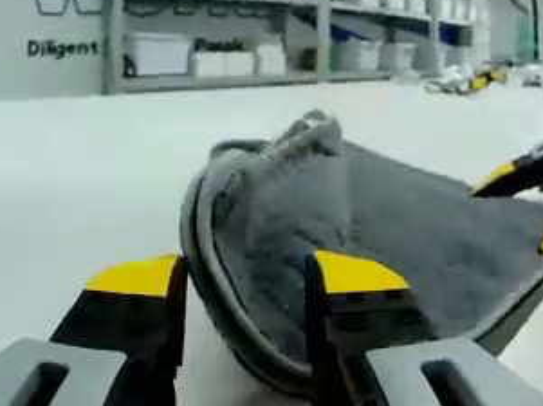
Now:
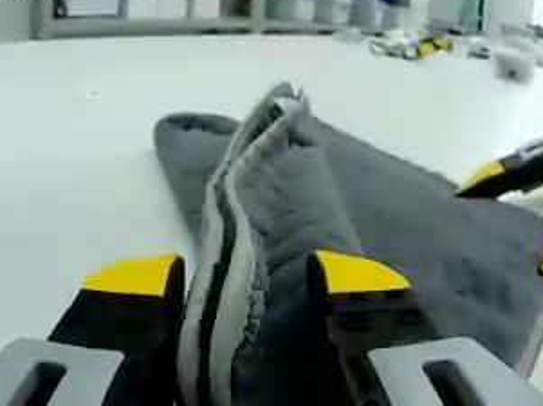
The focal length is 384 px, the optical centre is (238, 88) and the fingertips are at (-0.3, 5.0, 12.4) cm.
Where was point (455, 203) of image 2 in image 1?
[467, 201]
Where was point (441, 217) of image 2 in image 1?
[448, 212]
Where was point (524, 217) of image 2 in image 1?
[531, 208]
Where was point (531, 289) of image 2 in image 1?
[527, 265]
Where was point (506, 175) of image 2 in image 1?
[517, 174]
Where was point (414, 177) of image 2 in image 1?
[432, 184]
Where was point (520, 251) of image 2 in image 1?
[521, 235]
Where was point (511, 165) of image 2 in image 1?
[522, 163]
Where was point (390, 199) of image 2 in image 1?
[403, 201]
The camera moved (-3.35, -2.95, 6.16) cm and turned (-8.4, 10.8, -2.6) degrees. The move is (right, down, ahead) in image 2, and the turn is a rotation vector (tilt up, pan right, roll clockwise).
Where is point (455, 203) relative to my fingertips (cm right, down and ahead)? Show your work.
In image 1: (467, 201)
Lens distortion: large, but it mostly cancels out here
With the camera's turn undone = (467, 201) rotated by (8.4, -10.8, 2.6) degrees = (369, 143)
Shift in x = 369 - 455 = -86 px
Pixels from centre = 369 - 238 = 131 px
Depth = (focal length · move right - pixels from centre · move ahead) / shift = (384 · (-3.35) - 131 · 6.16) / (-86) = (-1286.4 - 806.96) / (-86) = -2093.36 / (-86) = 24.3 cm
Right of the camera ≈ 16.1 cm
Down from the camera ≈ 8.5 cm
Offset = (right, down, depth) - fingertips = (16.1, 8.5, 24.3) - (-0.3, 5.0, 12.4) = (16.4, 3.5, 11.9) cm
Between the fingers? no
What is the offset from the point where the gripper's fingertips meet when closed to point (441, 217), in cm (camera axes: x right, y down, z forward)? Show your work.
In image 1: (448, 212)
Lens distortion: large, but it mostly cancels out here
With the camera's turn undone = (448, 212) rotated by (8.4, -10.8, 2.6) degrees = (353, 152)
Shift in x = 353 - 441 = -88 px
Pixels from centre = 353 - 238 = 115 px
Depth = (focal length · move right - pixels from centre · move ahead) / shift = (384 · (-3.35) - 115 · 6.16) / (-88) = (-1286.4 - 708.4) / (-88) = -1994.8 / (-88) = 22.7 cm
Right of the camera ≈ 13.9 cm
Down from the camera ≈ 8.9 cm
Offset = (right, down, depth) - fingertips = (13.9, 8.9, 22.7) - (-0.3, 5.0, 12.4) = (14.2, 3.9, 10.3) cm
Between the fingers? no
